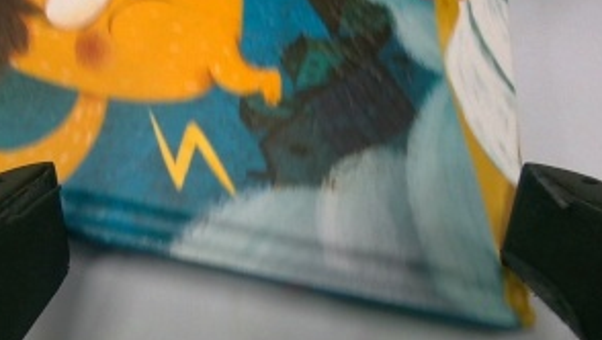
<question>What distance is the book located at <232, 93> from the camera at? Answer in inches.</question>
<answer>About 3.9 in</answer>
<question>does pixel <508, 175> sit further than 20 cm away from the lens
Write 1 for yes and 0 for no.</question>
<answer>0</answer>
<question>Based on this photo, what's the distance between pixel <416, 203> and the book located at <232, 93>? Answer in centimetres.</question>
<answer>About 4.6 cm</answer>
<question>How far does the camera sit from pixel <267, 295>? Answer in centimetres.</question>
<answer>About 8.5 cm</answer>
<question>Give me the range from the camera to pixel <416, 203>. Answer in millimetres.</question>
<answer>About 93 mm</answer>
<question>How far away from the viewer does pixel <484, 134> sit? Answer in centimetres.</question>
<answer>About 10.4 cm</answer>
